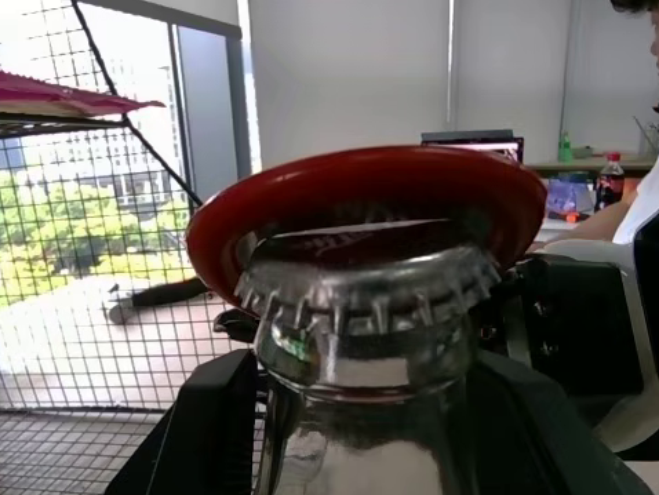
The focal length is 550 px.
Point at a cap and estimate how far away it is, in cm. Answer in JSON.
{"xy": [374, 280], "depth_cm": 6.8}
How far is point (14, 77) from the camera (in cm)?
21.2
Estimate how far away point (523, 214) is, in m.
0.080
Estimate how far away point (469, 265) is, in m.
0.073
